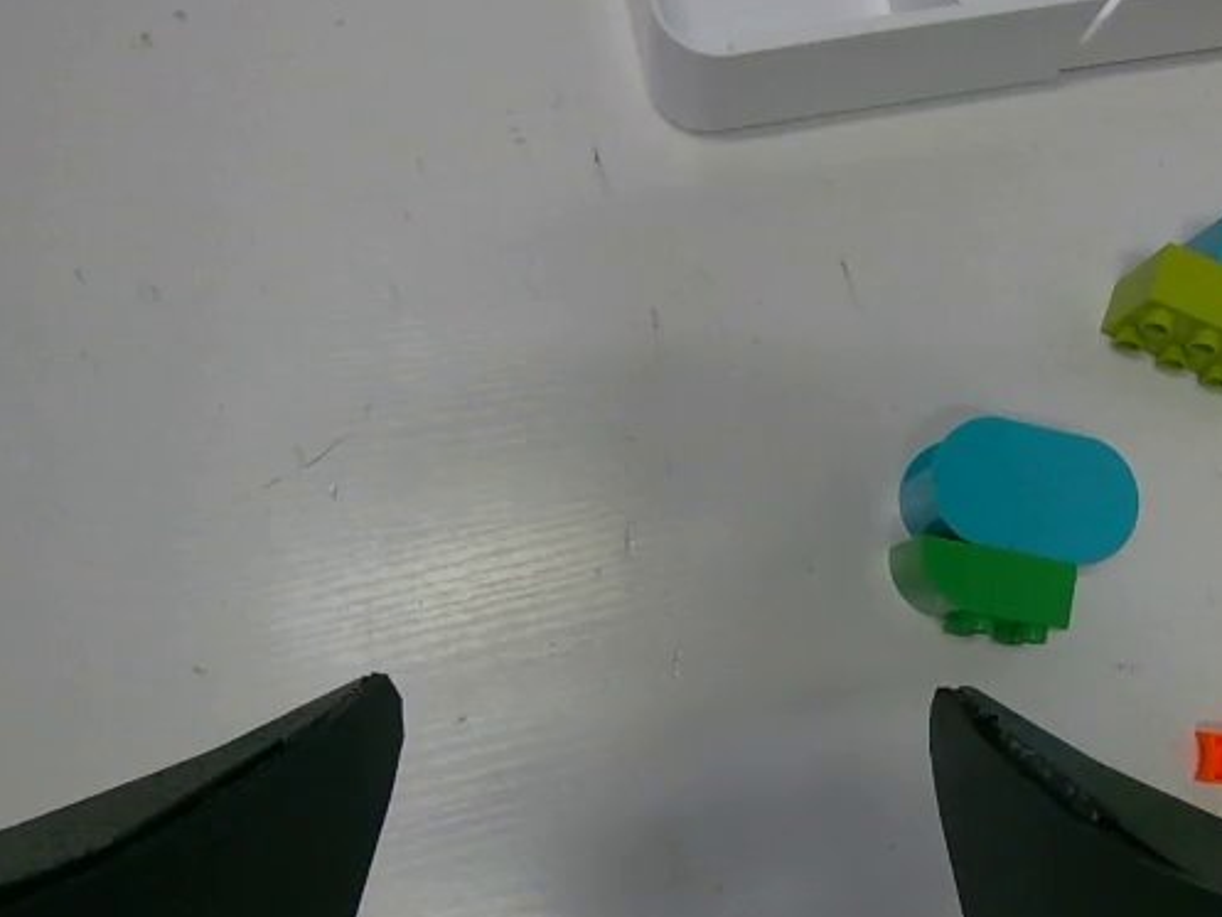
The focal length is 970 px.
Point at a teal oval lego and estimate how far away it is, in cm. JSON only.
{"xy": [1006, 483], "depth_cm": 27.7}
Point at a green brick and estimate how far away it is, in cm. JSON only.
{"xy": [1208, 320], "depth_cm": 28.7}
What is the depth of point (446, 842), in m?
0.286
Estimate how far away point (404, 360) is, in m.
0.296
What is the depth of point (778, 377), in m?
0.306
